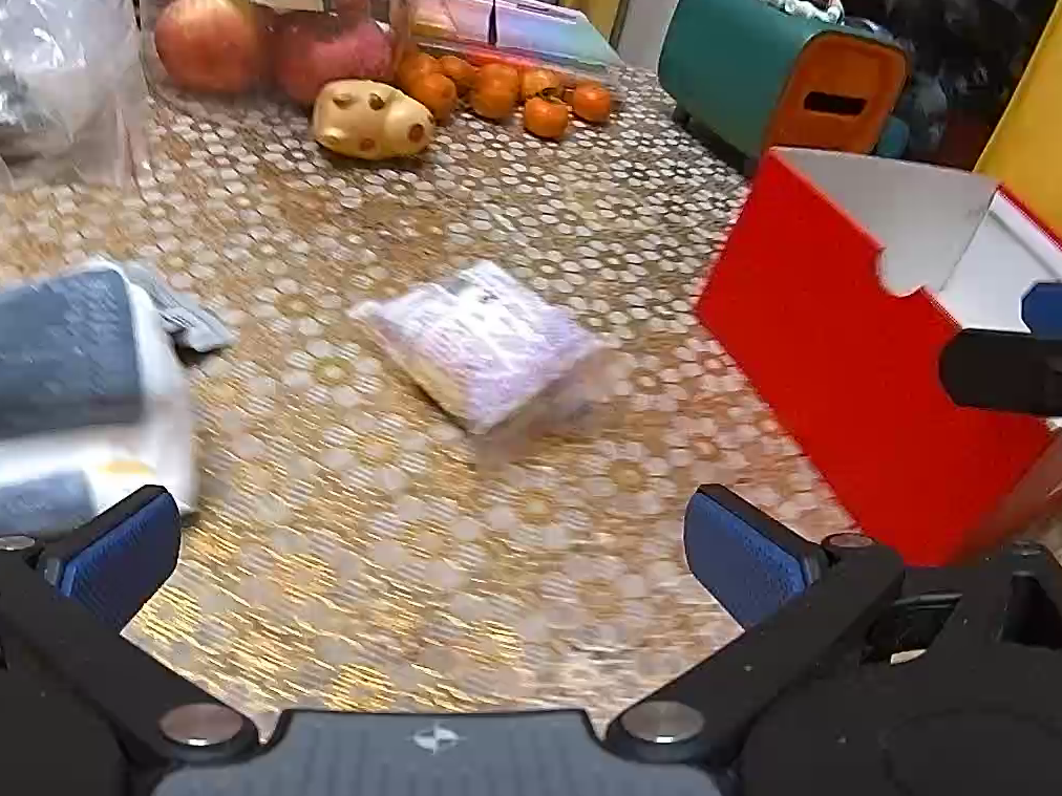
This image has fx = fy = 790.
### Which has fewer pixel columns between it and the image's right edge: the white-and-dark tissue pack or the pink plastic-wrapped packet at pixel (482,341)?
the pink plastic-wrapped packet

### After flipping this image so left swaps with right, is the white-and-dark tissue pack on the right or left?
right

